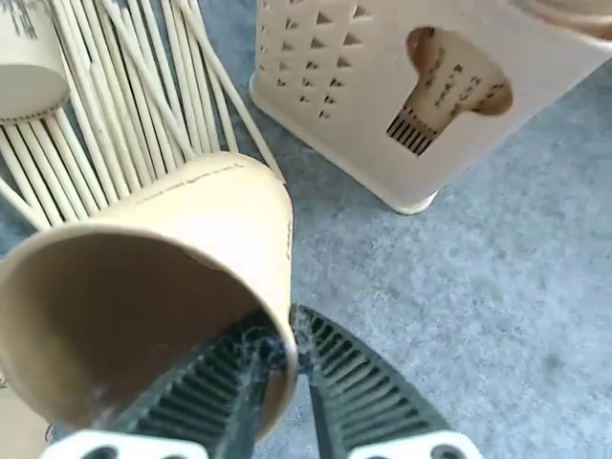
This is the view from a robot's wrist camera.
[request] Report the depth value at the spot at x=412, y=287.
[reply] around 0.267 m
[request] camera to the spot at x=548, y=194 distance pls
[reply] around 0.304 m
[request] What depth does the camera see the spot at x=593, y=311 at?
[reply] around 0.285 m
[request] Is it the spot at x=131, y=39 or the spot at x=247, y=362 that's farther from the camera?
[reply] the spot at x=131, y=39
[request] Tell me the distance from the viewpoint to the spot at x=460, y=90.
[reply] around 0.180 m
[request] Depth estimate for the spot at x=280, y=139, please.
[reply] around 0.277 m
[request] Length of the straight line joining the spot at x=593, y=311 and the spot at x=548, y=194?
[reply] around 0.083 m
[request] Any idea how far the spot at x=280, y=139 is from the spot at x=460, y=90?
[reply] around 0.128 m
